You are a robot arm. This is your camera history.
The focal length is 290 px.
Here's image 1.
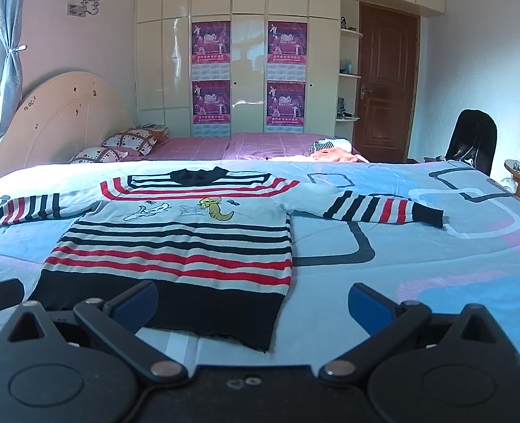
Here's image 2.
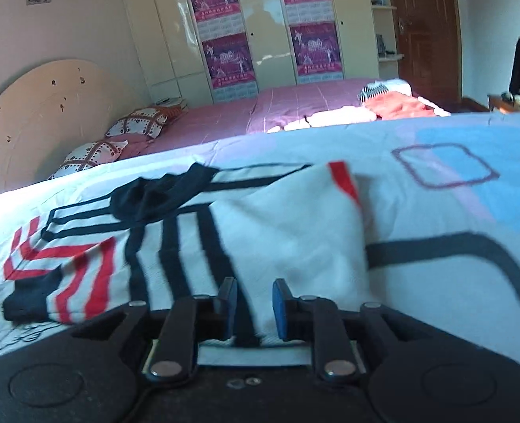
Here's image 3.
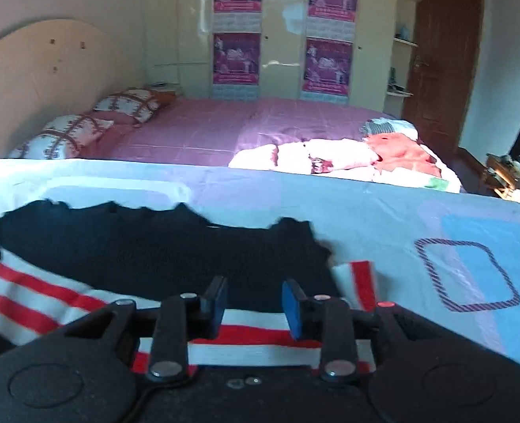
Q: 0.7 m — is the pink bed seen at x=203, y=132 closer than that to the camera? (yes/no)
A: no
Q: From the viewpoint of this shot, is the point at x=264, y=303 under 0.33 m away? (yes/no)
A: yes
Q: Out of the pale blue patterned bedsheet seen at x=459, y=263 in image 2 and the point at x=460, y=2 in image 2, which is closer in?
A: the pale blue patterned bedsheet seen at x=459, y=263 in image 2
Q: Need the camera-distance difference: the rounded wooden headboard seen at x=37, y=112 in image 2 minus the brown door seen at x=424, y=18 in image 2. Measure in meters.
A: -1.07 m
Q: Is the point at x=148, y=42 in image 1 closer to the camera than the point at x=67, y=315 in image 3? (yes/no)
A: no
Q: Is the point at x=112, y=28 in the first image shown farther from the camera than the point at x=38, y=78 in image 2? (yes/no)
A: yes
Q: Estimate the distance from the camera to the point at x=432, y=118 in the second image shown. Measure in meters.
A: 0.41 m
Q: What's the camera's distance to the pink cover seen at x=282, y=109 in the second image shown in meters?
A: 1.41 m
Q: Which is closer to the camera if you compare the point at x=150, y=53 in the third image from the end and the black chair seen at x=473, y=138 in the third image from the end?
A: the black chair seen at x=473, y=138 in the third image from the end
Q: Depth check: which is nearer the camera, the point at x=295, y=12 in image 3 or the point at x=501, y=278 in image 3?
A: the point at x=501, y=278 in image 3
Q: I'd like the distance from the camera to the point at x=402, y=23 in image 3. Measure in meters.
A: 2.13 m
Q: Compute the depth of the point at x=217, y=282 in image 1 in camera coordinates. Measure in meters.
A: 0.40 m
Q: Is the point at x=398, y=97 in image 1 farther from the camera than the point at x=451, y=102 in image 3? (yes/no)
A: yes
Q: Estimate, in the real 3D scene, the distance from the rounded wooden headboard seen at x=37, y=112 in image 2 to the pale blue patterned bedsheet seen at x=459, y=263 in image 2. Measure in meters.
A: 1.72 m
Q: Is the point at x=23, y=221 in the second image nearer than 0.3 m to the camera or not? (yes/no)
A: no
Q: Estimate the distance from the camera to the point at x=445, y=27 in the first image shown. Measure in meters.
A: 2.40 m
